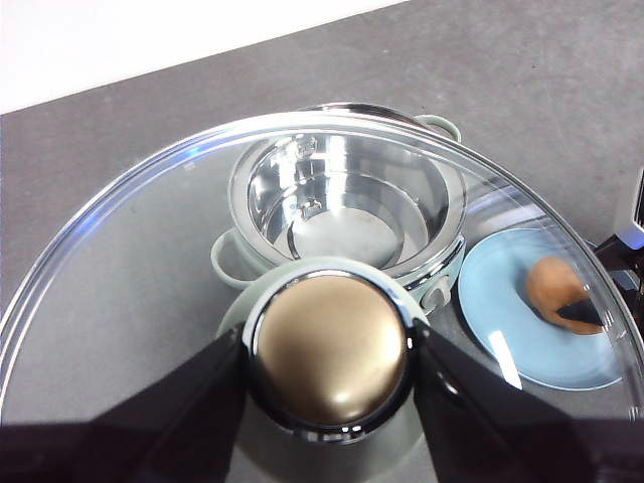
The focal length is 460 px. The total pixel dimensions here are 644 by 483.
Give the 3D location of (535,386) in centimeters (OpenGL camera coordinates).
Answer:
(20.9, -14.7, -46.5)

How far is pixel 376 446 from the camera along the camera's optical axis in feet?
0.382

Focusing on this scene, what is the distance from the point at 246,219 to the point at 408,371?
317mm

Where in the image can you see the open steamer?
[347, 201]

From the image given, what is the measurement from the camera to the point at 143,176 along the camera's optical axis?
167 millimetres

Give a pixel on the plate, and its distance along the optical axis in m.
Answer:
(503,303), 0.515 m

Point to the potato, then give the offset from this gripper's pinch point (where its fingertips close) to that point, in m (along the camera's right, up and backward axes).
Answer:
(555,285), offset (0.243, -0.020, -0.361)

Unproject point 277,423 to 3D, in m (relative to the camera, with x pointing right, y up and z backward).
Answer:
(-0.012, -0.042, -0.107)

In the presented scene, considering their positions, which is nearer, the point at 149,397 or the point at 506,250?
the point at 149,397

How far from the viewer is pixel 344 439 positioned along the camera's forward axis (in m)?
0.103

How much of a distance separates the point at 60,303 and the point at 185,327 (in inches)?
6.03

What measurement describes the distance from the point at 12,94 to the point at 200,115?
0.292m

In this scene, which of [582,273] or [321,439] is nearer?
[321,439]

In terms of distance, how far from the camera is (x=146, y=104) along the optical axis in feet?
2.439

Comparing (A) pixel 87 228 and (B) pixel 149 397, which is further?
(A) pixel 87 228

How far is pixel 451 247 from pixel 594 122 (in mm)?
432

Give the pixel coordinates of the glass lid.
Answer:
[122, 262]

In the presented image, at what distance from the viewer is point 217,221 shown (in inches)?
23.38

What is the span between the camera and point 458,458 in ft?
0.302

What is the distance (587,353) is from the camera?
1.576ft

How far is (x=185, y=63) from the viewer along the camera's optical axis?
2.640 ft
